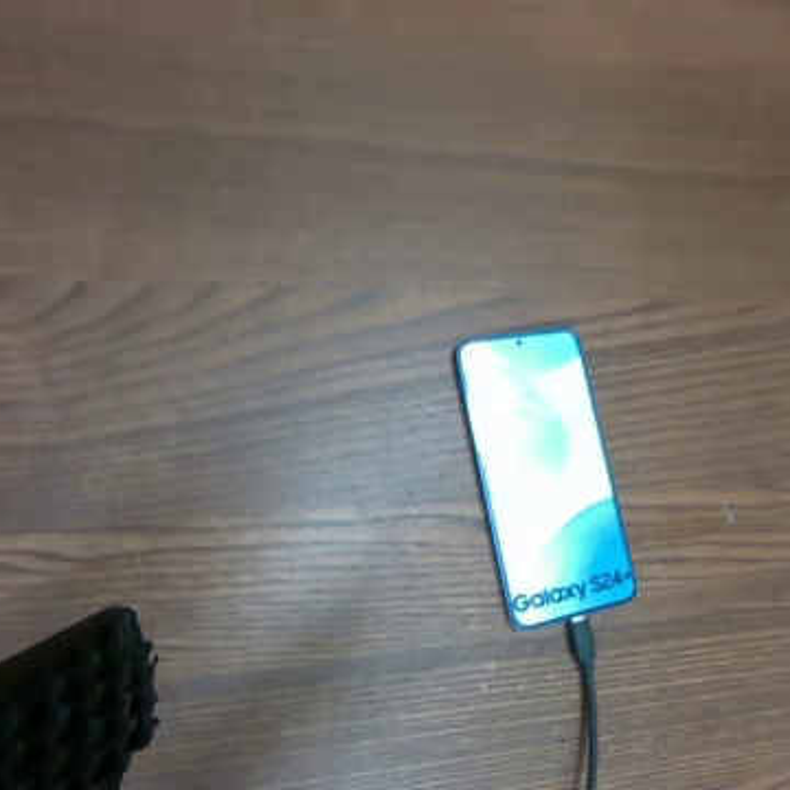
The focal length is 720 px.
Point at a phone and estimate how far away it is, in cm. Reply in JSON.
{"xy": [523, 374], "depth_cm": 39.8}
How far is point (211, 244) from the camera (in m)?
0.371
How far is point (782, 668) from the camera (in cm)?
41.9
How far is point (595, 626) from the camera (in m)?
0.389
